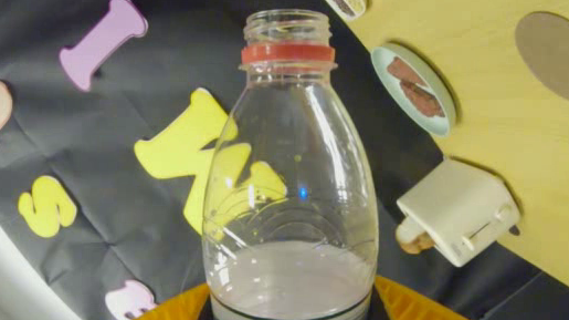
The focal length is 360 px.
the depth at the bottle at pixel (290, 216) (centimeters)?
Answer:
About 10.4 centimeters.
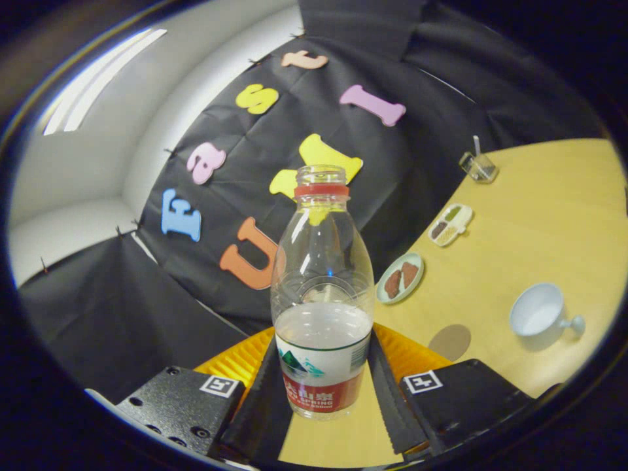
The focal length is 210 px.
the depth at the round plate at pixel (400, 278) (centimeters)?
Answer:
About 65.2 centimeters.
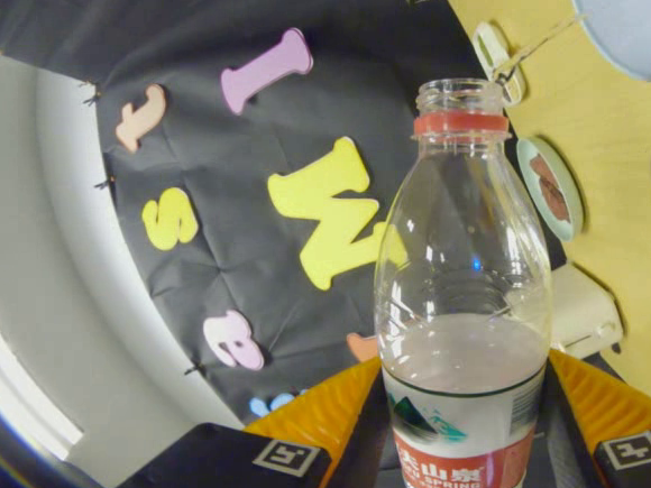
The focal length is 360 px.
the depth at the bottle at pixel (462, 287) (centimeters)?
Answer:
About 9.7 centimeters.
